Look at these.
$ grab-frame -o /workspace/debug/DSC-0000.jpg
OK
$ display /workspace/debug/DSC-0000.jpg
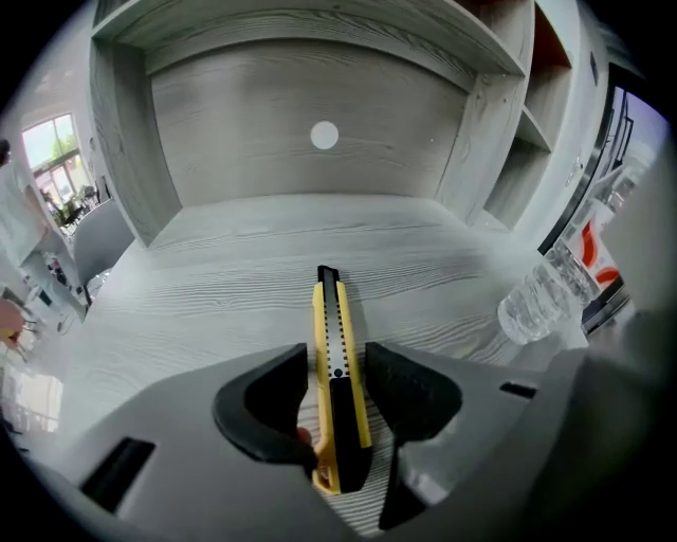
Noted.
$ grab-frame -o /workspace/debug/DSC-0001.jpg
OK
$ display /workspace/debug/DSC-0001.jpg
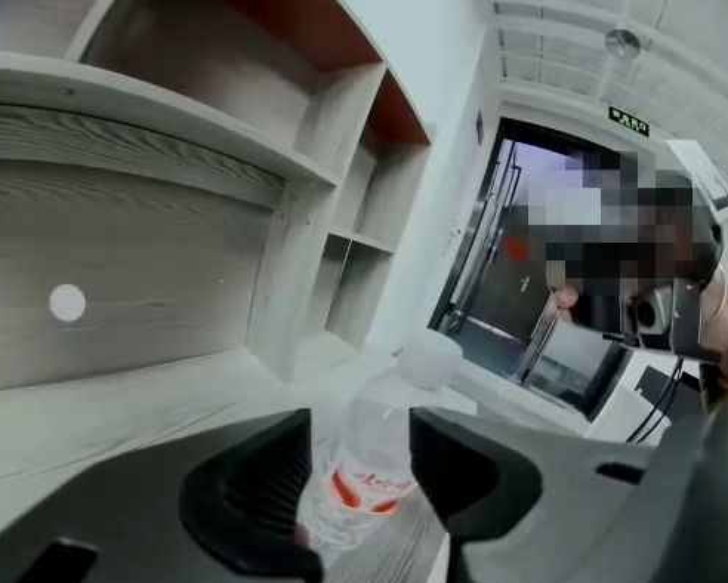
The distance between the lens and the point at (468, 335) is 2532 millimeters.
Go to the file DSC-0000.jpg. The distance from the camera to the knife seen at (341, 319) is 113 millimeters.
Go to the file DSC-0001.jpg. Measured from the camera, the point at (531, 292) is 2187 millimeters away.
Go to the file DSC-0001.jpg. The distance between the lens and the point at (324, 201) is 301 millimeters.
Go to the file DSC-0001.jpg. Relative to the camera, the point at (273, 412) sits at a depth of 305 millimeters.
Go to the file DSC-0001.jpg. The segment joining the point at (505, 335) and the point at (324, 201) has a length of 2721 millimeters.
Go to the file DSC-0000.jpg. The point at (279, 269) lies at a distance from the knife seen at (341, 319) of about 88 millimeters.
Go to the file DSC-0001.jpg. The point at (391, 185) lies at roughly 523 millimeters from the camera.
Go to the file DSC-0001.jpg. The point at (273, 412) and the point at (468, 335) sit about 2658 millimeters from each other.
